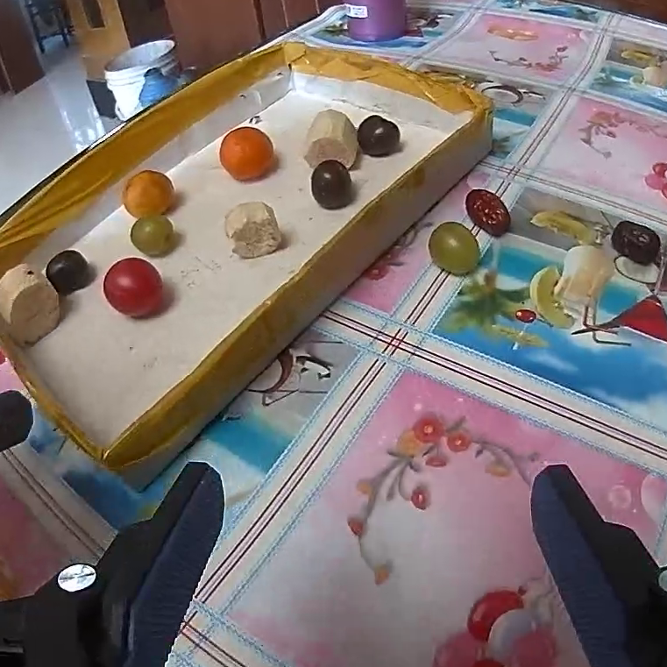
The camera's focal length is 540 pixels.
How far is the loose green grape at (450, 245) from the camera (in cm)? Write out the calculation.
True span: about 2.8 cm
Edges: (433, 228), (475, 270)
Span in the image = sqrt((475 - 433)^2 + (270 - 228)^2) = 59 px
Distance from the camera = focal length * true span / span in the image = 540 * 2.8 / 59 = 25.6 cm
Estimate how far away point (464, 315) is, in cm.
24.7
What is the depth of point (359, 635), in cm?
15.9
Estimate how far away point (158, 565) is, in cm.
7.9
